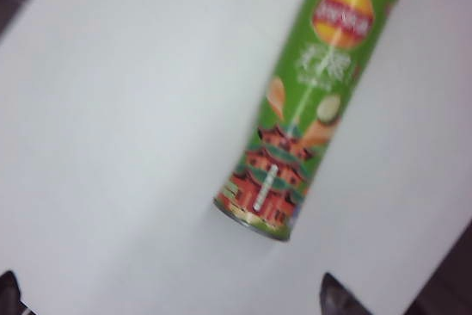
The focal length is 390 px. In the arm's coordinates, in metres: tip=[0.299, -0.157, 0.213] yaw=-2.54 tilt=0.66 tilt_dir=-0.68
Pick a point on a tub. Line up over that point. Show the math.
Tub: at (309, 95)
Going straight down, the gripper lands at: (248, 214)
Error right in the picture: about 0.044 m
Error up in the picture: about 0.087 m
Picture right, in the arm's axes = (cos(yaw), sin(yaw)) = (cos(-2.54), sin(-2.54)) = (-0.824, -0.566)
Picture up, in the arm's axes = (-sin(yaw), cos(yaw)) = (0.566, -0.824)
Move = error right * picture right + error up * picture up = 0.044 * (-0.824, -0.566) + 0.087 * (0.566, -0.824) = (0.013, -0.097) m
Target = tip + move = (0.299, -0.157) + (0.013, -0.097) = (0.312, -0.254) m
Distance to move = sqrt(0.013^2 + (-0.097)^2) = 0.098 m
Lined up already (within 0.02 m)? 0.098 >= 0.02, so no
